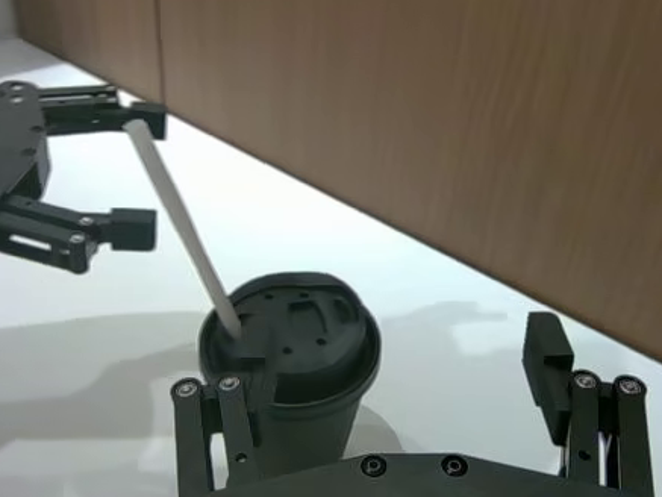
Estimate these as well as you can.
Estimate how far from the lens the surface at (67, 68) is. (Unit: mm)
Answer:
835 millimeters
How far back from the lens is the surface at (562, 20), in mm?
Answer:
384 millimeters
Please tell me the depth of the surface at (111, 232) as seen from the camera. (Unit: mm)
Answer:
254 millimeters
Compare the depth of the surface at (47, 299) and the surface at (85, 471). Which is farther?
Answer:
the surface at (47, 299)
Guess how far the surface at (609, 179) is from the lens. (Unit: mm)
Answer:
408 millimeters
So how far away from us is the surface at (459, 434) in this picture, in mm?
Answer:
385 millimeters
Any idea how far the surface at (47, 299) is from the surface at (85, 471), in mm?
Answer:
151 millimeters
